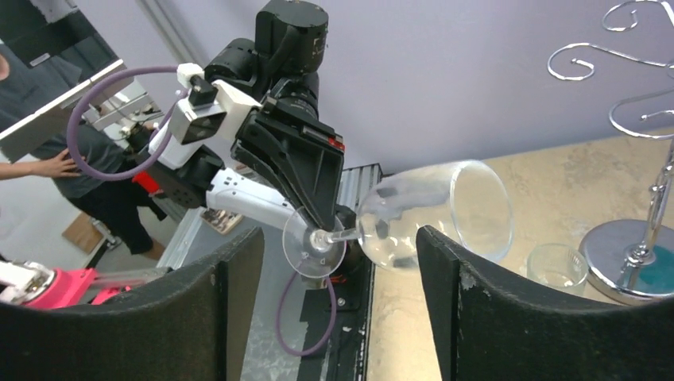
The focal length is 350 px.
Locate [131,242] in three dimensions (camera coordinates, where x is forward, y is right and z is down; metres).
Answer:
(1.928, -1.193, 0.261)

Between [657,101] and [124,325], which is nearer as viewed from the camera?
[124,325]

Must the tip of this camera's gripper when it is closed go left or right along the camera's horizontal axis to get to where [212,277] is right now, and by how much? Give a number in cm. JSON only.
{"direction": "left", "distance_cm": 3.3}

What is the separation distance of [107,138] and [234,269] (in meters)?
1.975

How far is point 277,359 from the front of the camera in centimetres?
60.2

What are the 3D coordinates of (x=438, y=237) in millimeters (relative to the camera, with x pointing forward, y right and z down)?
(124, 34, 15)

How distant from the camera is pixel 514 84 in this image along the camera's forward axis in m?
0.684

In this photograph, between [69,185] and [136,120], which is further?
[69,185]

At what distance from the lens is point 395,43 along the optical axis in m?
0.658

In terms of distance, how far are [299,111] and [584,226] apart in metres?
0.531

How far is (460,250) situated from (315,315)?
0.570 meters

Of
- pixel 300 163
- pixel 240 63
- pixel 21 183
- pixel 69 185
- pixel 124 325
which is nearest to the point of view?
pixel 124 325

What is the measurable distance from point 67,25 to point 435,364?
47.84 inches

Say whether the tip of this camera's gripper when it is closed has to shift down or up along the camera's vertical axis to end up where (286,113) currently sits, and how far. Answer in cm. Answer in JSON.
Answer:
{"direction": "up", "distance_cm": 9.3}

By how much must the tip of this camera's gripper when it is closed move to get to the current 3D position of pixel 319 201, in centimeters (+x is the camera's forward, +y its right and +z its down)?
(17.8, -2.1, -1.0)

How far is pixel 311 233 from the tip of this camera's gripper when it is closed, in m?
0.178

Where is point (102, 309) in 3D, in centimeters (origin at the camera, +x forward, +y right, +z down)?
(5.8, -4.1, 1.9)

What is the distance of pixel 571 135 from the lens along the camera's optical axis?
742mm

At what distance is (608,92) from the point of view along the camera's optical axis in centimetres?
66.8

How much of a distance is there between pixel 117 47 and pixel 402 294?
85.7 cm

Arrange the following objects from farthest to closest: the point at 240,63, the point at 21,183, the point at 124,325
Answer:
the point at 21,183 > the point at 240,63 > the point at 124,325

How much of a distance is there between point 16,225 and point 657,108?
2980mm

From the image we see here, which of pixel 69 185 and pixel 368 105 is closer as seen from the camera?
pixel 368 105

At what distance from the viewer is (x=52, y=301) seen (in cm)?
84.6

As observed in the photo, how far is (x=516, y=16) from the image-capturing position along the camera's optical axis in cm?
59.8

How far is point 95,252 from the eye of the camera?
2.490 metres

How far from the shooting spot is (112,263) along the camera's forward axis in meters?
2.349
